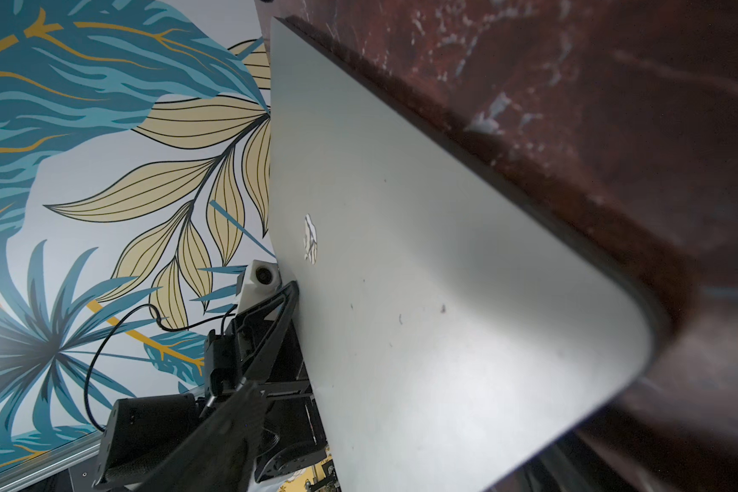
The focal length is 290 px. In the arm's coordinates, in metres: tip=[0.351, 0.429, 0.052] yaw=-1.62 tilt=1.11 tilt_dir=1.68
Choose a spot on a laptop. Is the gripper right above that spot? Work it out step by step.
Laptop: at (474, 328)
Where the gripper would land: (425, 375)
Offset right in the picture ≈ 0.009 m
Offset up in the picture ≈ 0.030 m
Picture right, in the arm's axes = (cos(yaw), sin(yaw)) = (cos(-1.62), sin(-1.62)) = (-0.049, -0.999)
Picture up, in the arm's axes = (-sin(yaw), cos(yaw)) = (0.999, -0.049)
Move = offset right * picture right + offset up * picture up = 0.009 * (-0.049, -0.999) + 0.030 * (0.999, -0.049) = (0.030, -0.010) m
Goal = tip + move = (0.351, 0.429) + (0.030, -0.010) = (0.381, 0.419) m
Length of the move = sqrt(0.030^2 + (-0.010)^2) = 0.032 m
Lined up (within 0.02 m)? 0.032 >= 0.02, so no
